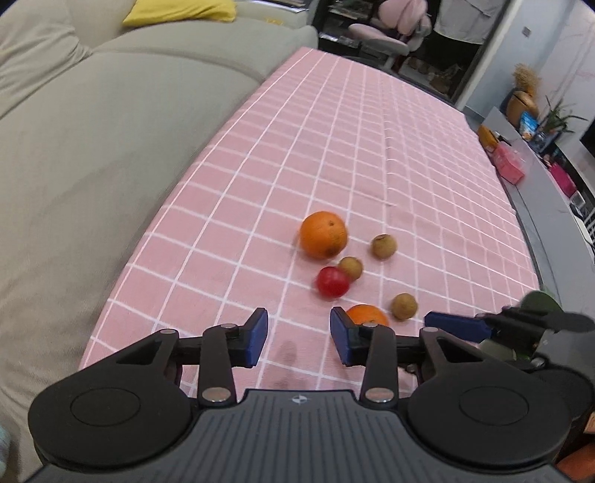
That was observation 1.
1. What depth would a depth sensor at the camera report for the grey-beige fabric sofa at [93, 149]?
0.277 meters from the camera.
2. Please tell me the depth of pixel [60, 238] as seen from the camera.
0.209 meters, roughly.
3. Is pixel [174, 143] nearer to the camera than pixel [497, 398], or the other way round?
I'd say pixel [497, 398].
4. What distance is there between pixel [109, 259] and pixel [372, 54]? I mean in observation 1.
They're about 2.469 meters apart.
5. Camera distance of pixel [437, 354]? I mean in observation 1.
0.075 meters or so.
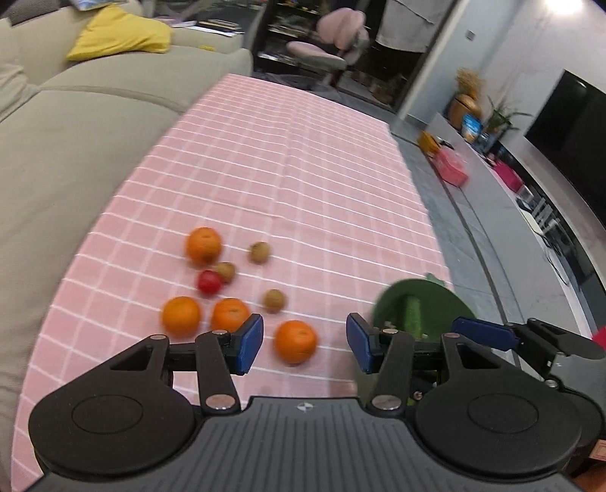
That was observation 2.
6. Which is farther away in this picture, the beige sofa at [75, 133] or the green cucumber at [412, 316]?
It's the beige sofa.
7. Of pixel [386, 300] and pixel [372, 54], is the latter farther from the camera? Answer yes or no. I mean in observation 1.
yes
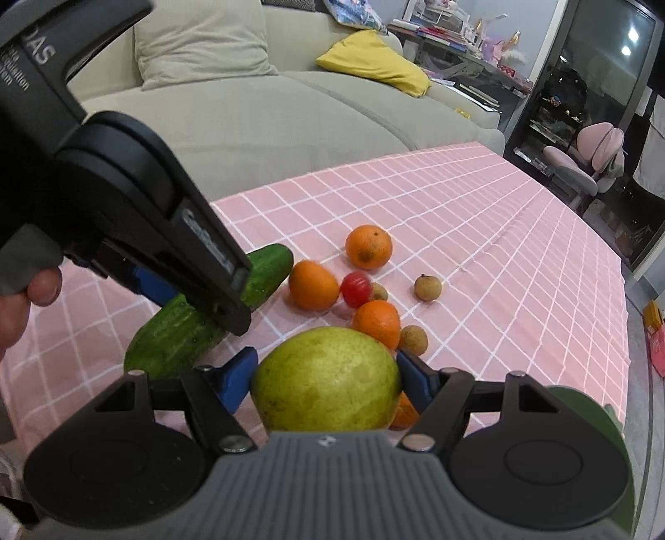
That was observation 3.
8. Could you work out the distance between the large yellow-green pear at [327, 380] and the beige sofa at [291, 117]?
It comes to 0.599 meters.
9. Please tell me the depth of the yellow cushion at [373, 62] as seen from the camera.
Roughly 1.015 meters from the viewpoint.
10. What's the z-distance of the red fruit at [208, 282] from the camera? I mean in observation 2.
It's about 0.295 meters away.
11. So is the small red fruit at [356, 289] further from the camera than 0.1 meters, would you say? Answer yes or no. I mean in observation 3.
yes
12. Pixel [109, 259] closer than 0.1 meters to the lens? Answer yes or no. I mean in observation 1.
no
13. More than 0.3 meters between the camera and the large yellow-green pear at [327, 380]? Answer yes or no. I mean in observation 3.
no
